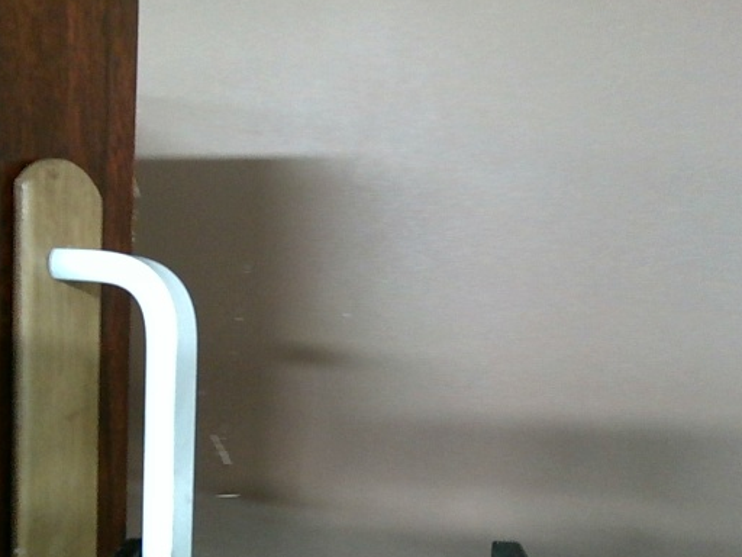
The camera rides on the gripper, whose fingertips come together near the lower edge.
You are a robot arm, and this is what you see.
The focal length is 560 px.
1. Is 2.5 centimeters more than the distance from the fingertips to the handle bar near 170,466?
no
